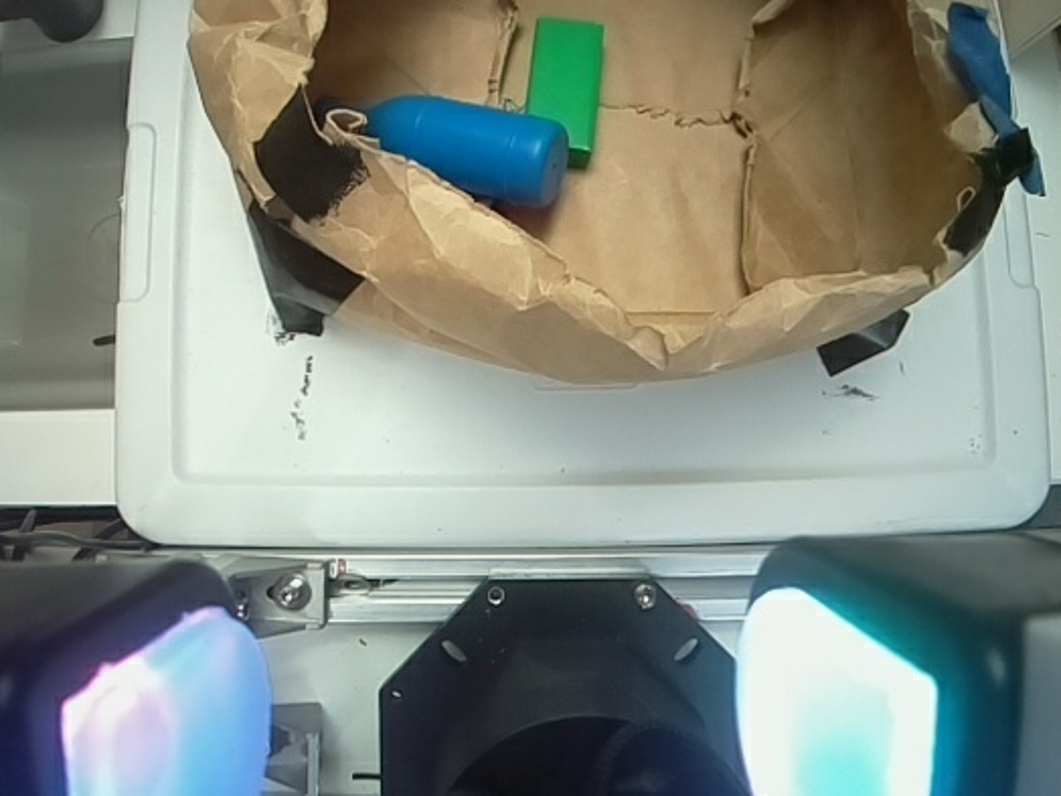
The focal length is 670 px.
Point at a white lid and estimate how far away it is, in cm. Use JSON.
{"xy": [569, 448], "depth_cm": 28.5}
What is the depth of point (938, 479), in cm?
27.7
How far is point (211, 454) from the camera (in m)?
0.293
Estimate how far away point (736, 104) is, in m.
0.290
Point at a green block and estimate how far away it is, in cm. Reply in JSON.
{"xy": [567, 86], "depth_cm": 28.1}
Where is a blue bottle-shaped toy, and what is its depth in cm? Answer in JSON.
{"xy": [470, 146], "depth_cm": 25.8}
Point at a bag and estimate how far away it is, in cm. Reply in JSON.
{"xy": [529, 286], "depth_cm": 16.8}
